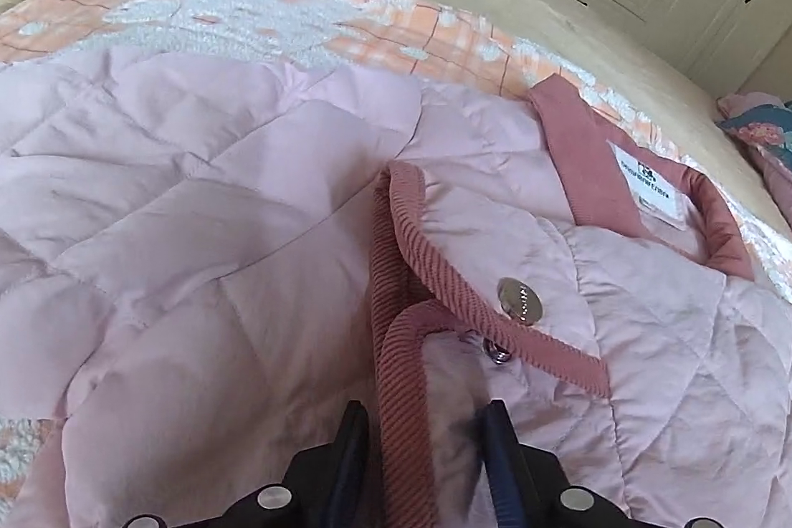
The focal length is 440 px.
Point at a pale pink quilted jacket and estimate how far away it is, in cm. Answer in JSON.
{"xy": [132, 246], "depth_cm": 10.9}
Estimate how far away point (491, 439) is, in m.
0.10
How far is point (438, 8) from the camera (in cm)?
35.9
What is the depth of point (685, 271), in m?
0.19
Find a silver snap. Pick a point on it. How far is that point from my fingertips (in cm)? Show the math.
Where the fingertips would meet: pixel (420, 425), depth ≈ 13.1 cm
Silver snap: pixel (519, 298), depth ≈ 12.5 cm
Forward = object depth - fingertip depth = 12.5 - 13.1 = -0.6 cm
Right of the fingertips ≈ 2.8 cm
Down from the fingertips ≈ -3.8 cm
Straight-line distance = √(forward² + right² + down²) = √((-0.6)² + 2.8² + (-3.8)²) = 4.8 cm
